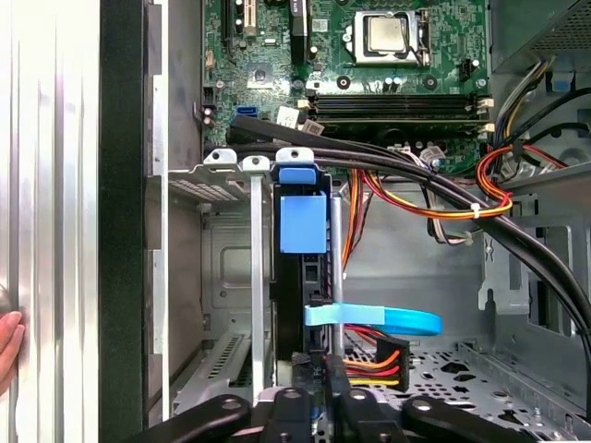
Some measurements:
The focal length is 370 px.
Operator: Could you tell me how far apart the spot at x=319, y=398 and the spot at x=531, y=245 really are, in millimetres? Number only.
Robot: 150
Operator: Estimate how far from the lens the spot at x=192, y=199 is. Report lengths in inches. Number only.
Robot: 11
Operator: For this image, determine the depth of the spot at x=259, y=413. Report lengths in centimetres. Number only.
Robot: 10
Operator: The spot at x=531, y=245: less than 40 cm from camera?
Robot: yes
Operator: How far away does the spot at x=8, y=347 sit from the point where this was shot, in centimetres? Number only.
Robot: 30
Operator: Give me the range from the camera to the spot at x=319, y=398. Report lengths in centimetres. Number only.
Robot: 17
